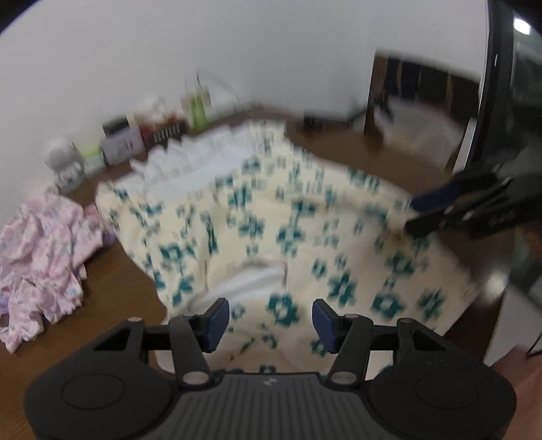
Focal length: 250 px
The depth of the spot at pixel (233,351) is 0.183 meters.
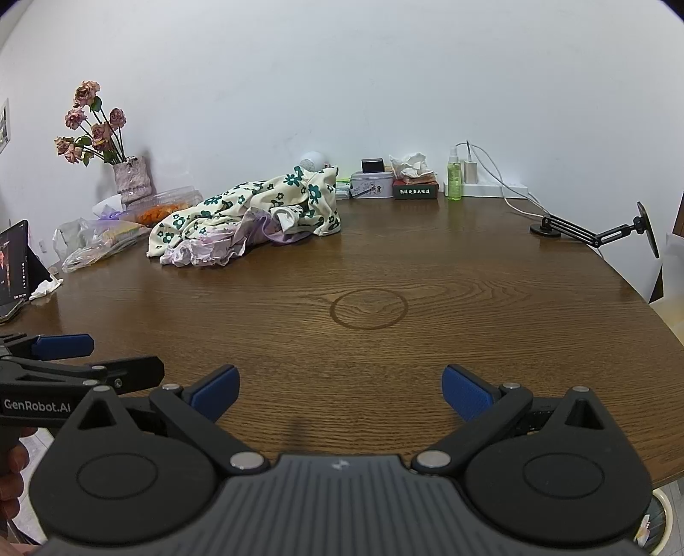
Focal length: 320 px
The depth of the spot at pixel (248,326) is 0.310 meters.
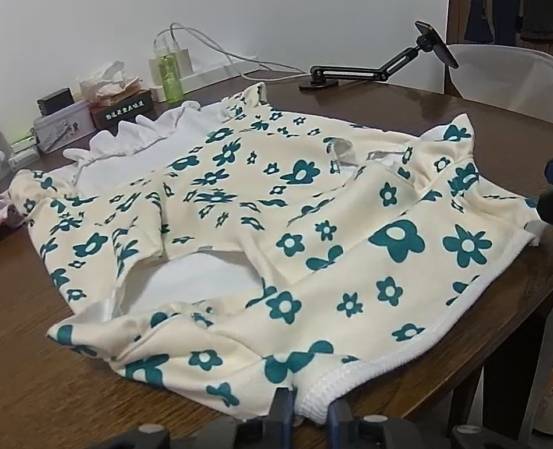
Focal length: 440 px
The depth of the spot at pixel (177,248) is 0.272 meters.
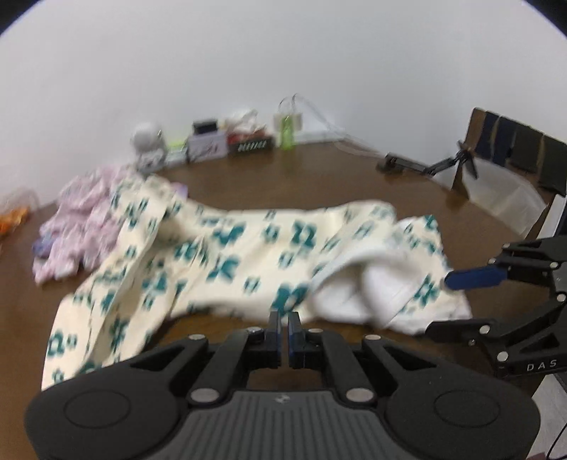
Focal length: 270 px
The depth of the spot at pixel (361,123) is 0.749 meters.
